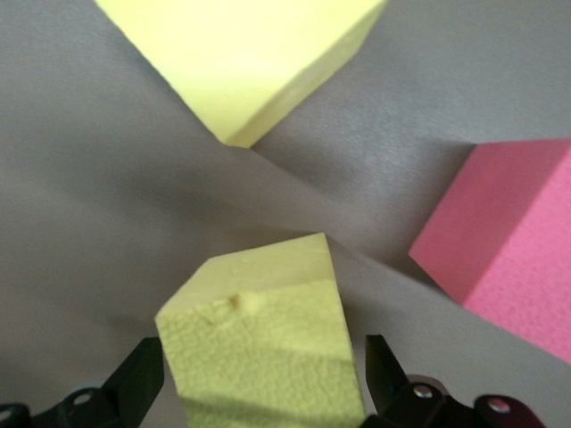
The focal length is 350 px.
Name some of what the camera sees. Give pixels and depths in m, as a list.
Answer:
- pitted foam yellow cube [262,344]: 0.104 m

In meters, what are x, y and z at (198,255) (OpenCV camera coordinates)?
(-0.043, 0.019, 0.167)

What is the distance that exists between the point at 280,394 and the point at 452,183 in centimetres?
11.5

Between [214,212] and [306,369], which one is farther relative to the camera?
[214,212]

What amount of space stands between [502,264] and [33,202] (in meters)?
0.200

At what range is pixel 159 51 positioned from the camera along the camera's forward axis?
0.098m

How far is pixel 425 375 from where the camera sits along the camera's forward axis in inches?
6.63

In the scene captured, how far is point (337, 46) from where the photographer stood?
0.342 feet

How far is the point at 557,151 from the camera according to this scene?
10.1 cm

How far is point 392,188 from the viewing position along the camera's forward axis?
157 mm

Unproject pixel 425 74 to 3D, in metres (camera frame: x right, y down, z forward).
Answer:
(0.059, -0.061, 0.148)

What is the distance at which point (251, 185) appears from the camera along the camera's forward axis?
0.160 meters

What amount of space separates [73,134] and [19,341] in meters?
0.114

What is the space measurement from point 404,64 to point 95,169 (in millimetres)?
149

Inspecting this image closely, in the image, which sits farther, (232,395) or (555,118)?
(555,118)

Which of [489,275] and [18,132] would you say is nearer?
[489,275]

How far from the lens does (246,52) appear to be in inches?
3.80

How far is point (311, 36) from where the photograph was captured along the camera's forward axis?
9.5 cm
